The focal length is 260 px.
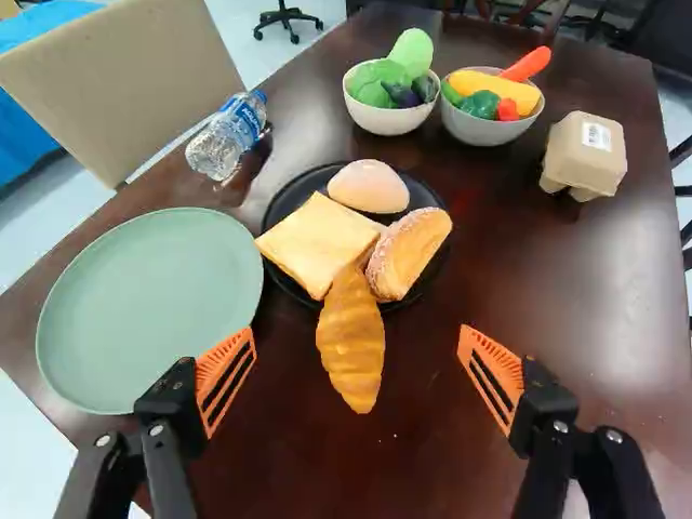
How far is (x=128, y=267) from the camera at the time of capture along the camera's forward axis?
33.3cm

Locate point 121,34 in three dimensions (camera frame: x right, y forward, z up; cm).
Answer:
(-51.4, 54.5, 51.9)

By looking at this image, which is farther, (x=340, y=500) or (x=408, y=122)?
(x=408, y=122)

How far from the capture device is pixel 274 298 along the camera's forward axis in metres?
0.316

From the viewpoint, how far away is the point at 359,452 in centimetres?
24.1

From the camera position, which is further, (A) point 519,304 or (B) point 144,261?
(B) point 144,261

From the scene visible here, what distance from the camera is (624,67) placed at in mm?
583

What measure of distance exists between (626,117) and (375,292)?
2.085 feet

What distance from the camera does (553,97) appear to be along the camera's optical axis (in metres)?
0.523

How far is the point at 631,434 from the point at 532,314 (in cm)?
13.8

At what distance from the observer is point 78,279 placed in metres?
0.319

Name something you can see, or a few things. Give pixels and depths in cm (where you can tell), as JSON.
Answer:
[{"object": "black plate", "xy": [425, 279]}, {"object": "croissant", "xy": [351, 340], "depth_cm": 23.7}, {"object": "green plate", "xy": [147, 302], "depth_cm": 31.1}]

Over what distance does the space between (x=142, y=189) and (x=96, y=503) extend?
0.465 metres

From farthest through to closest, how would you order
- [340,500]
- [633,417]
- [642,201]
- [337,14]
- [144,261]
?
[337,14]
[642,201]
[144,261]
[633,417]
[340,500]

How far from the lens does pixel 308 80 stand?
56.4 centimetres

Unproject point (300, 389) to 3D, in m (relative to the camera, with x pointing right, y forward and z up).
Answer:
(-0.057, 0.267, -0.124)

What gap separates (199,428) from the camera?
117 mm

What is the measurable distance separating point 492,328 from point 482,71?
0.462 metres
